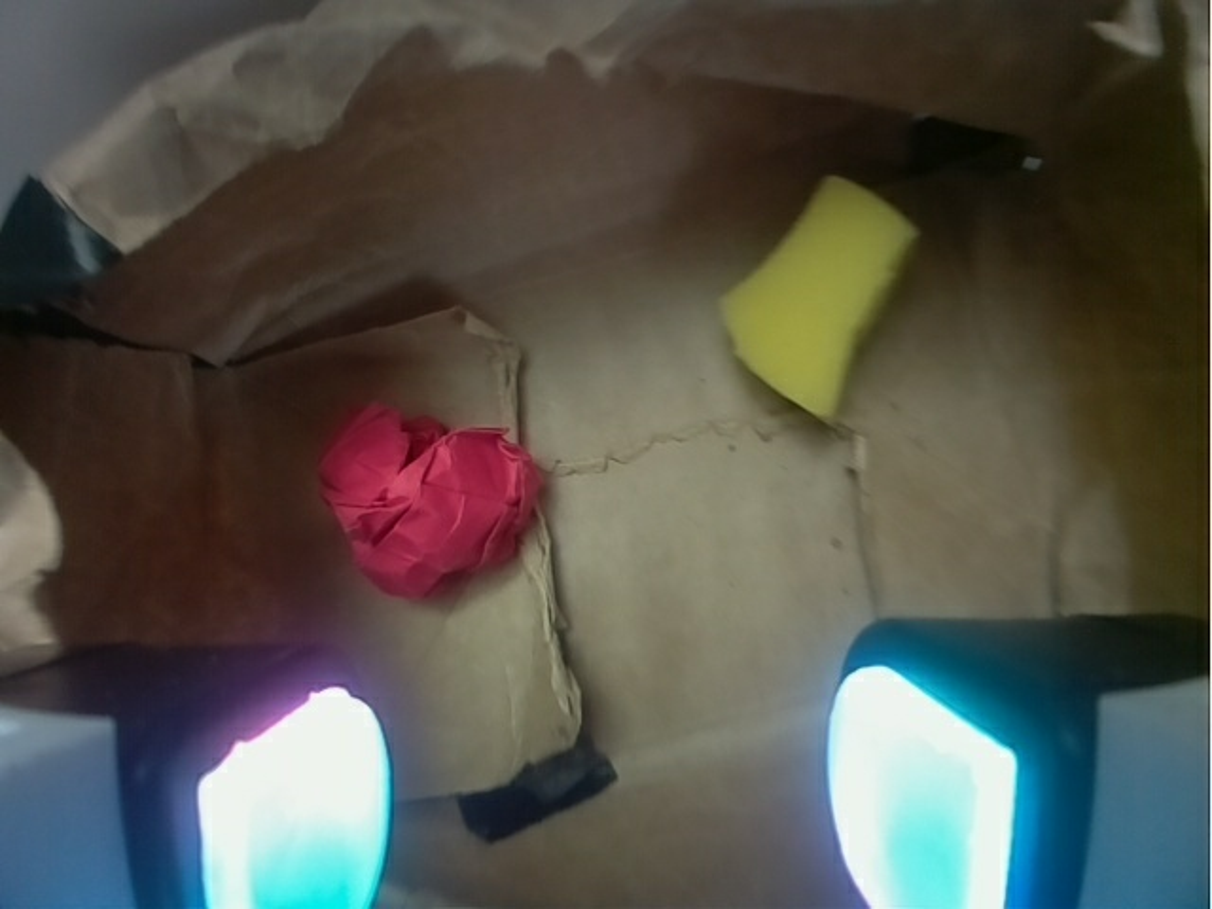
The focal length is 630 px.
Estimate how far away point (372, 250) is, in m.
0.20
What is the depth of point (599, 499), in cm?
21.3
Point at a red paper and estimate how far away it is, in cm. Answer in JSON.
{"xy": [430, 502], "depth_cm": 16.4}
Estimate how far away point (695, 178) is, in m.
0.21
